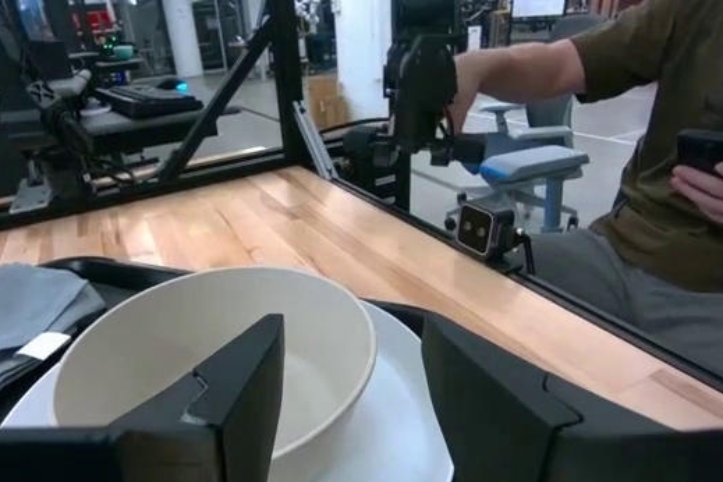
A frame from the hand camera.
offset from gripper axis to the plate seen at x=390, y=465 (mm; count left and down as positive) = (-33, 140)
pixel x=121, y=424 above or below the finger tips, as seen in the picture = below
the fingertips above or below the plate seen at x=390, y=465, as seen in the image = above
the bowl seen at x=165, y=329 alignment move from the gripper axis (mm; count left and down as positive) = (115, 102)
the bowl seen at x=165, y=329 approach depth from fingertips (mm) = 182
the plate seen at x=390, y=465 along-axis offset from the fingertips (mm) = 99
